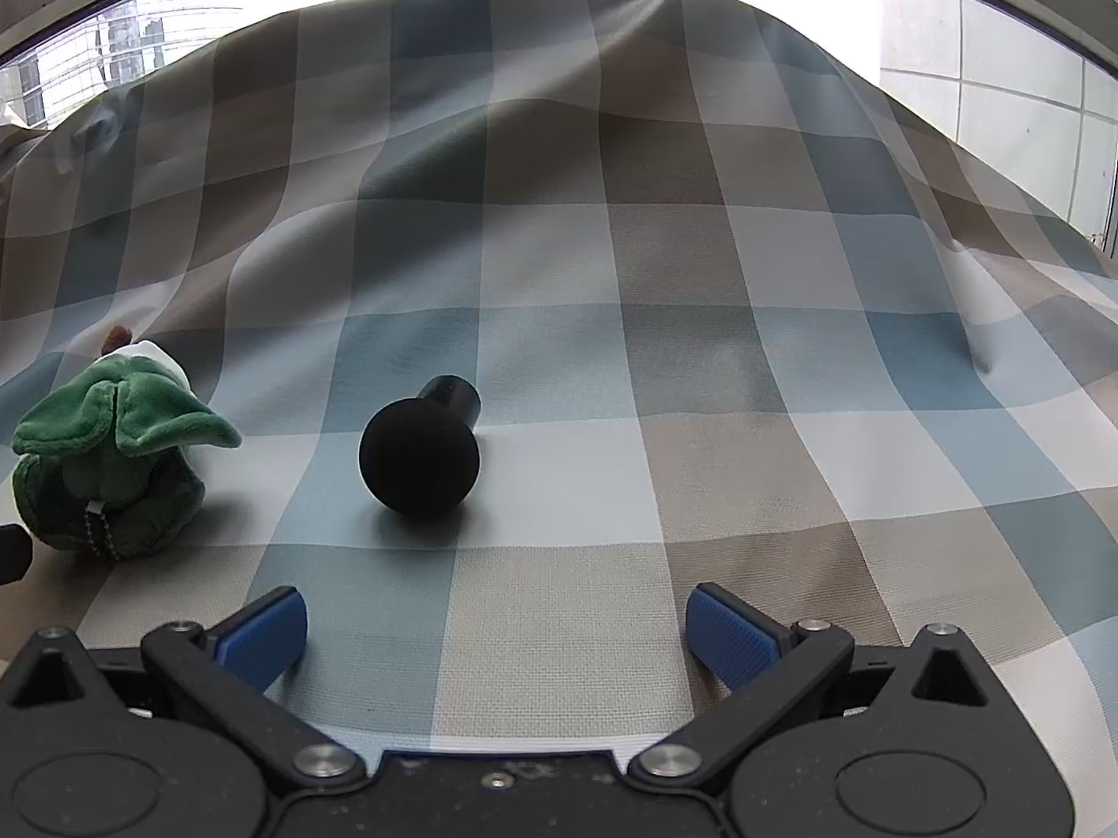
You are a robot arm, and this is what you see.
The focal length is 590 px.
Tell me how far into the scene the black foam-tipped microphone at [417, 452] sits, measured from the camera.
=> 174 millimeters
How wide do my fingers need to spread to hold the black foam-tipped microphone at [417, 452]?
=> 36 millimeters
